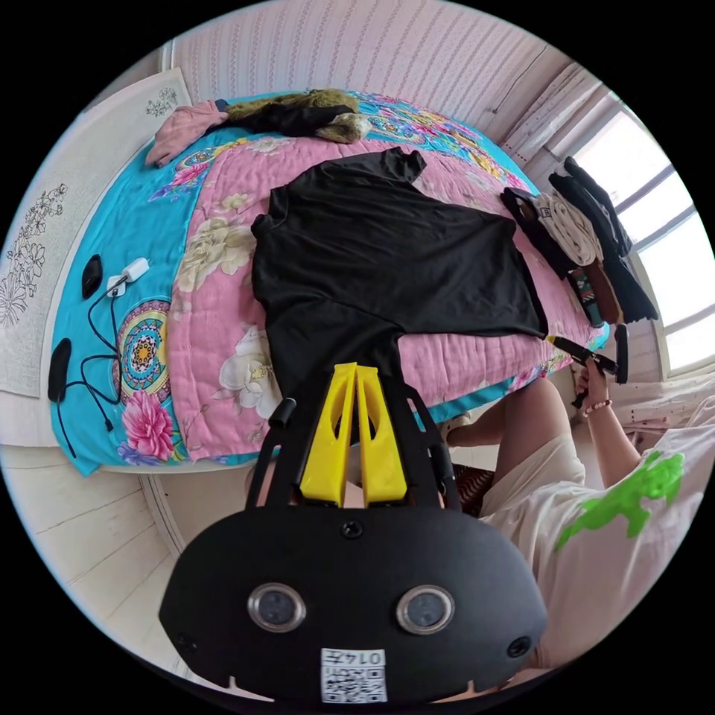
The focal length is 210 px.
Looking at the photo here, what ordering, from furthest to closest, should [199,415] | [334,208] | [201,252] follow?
[334,208] > [201,252] > [199,415]

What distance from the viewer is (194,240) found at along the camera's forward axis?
0.992 ft

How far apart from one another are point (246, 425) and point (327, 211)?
0.421 metres

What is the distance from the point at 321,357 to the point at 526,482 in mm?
475

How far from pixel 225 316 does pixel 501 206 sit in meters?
0.976

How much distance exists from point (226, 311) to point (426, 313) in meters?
0.331

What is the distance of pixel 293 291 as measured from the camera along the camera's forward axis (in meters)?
0.299

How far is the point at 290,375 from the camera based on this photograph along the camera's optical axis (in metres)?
0.282

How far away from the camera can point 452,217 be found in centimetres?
45.7

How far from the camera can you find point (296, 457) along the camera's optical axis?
0.228ft

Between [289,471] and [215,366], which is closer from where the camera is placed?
[289,471]

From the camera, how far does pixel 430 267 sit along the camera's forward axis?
38.0cm

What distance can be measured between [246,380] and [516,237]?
90.1 cm

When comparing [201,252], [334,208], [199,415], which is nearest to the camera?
[199,415]

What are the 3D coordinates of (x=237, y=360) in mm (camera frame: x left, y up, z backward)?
(177, 6, -271)

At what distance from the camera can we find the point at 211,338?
26.4 cm

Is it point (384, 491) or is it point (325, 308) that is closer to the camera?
point (384, 491)

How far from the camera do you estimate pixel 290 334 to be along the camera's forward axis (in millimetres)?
289

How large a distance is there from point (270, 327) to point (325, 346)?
0.084 metres

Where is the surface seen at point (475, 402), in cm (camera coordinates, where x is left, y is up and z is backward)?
(-26.5, -8.8, -43.7)

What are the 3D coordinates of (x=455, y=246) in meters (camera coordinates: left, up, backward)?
(-0.225, 0.278, -0.422)

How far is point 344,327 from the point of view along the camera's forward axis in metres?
0.311

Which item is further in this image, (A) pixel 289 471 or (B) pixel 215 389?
(B) pixel 215 389
